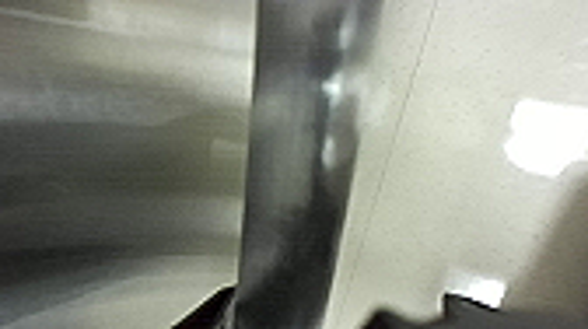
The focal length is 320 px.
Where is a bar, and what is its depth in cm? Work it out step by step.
Location: (292, 166)
Edges: (250, 158), (351, 169)
Size in pixels = √((351 - 250)² + (169 - 158)²) = 102 px
True size ≈ 2.9 cm
Depth = focal length × true size / size in pixels = 320 × 2.9 / 102 = 9.1 cm
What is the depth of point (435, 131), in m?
0.762
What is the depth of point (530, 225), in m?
0.743
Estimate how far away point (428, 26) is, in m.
0.713
